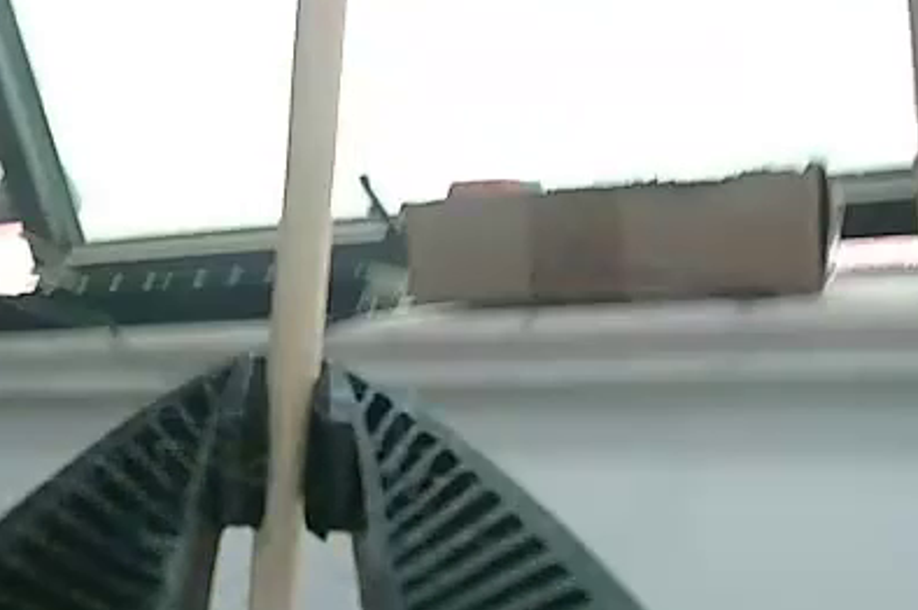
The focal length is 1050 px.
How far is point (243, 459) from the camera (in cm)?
11.3
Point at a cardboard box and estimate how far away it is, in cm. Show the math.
Location: (749, 236)
Edges: (411, 261), (827, 229)
Apparent size = √((827 - 411)² + (261 - 229)²) = 417 px
Actual size ≈ 17.6 cm
Distance = focal length · actual size / apparent size = 1050 · 17.6 / 417 = 44.3 cm
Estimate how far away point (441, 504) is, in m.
0.100
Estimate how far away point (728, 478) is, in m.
0.454
